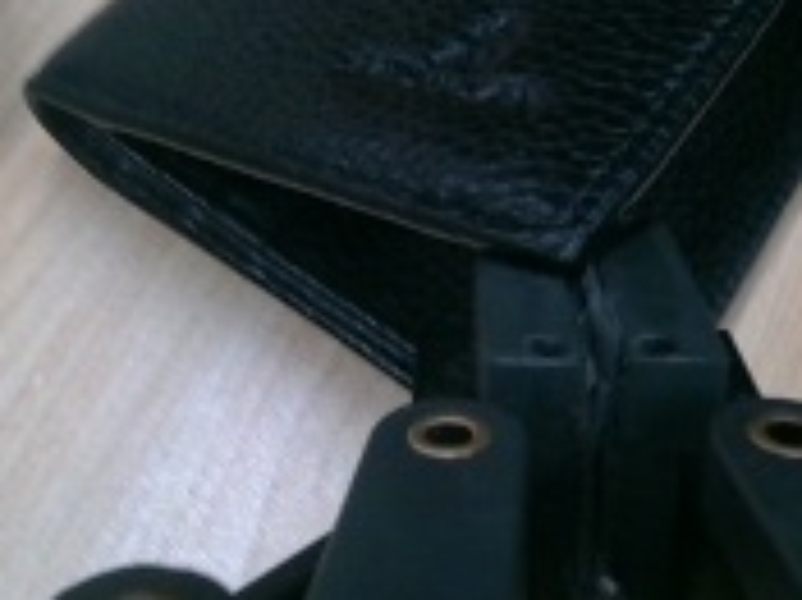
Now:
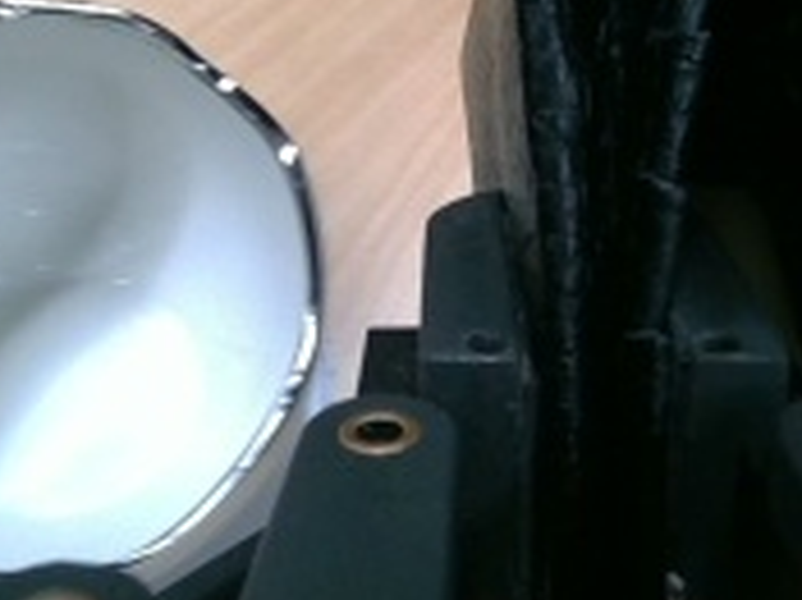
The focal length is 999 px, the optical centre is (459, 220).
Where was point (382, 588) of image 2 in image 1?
on the gripper
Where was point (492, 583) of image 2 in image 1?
on the gripper
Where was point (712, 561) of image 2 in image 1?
on the gripper
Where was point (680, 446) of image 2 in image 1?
on the gripper
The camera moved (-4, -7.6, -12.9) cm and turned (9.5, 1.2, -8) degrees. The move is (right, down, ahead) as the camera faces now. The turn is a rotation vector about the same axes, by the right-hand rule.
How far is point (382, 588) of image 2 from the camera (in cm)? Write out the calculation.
Same point in image 1: it moves with the camera, so can't triangulate
Depth by eye: about 5.7 cm
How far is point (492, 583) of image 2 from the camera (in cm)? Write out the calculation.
Same point in image 1: it moves with the camera, so can't triangulate
Depth by eye: about 8.0 cm
